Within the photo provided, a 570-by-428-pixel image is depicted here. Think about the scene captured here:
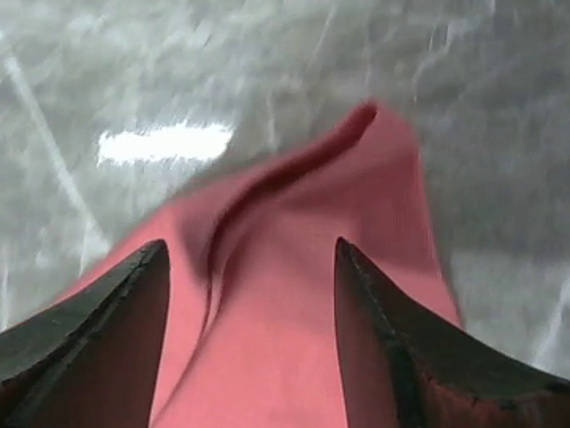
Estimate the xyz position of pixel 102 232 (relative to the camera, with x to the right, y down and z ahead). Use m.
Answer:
(-0.054, 0.005, 0.182)

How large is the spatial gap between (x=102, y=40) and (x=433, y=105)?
0.08 m

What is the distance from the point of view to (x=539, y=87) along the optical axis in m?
0.13

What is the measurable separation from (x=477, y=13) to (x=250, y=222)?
0.08m

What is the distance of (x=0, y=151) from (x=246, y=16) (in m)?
0.09

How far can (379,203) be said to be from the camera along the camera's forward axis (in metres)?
0.15

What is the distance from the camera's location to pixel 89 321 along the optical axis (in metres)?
0.10

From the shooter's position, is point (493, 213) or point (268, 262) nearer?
point (493, 213)

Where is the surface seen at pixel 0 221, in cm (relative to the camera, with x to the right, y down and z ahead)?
(-8.8, 0.2, 19.1)

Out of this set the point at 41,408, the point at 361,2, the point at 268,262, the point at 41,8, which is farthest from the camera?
the point at 268,262

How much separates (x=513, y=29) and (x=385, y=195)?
0.156 feet

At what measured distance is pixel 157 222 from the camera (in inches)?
6.84

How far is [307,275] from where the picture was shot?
0.557ft

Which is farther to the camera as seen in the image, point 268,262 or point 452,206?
point 268,262

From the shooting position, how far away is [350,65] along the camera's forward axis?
5.36 inches

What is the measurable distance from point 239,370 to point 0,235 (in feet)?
0.28

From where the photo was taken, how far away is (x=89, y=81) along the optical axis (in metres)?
0.16

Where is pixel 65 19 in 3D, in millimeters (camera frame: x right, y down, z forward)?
(-54, -48, 149)

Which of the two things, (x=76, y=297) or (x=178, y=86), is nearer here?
(x=76, y=297)

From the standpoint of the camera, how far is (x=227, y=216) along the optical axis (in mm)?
165

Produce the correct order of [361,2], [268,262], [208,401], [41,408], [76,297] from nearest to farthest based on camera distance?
[41,408] < [76,297] < [361,2] < [268,262] < [208,401]

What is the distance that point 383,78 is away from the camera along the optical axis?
0.14 metres

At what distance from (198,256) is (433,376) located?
0.11 metres
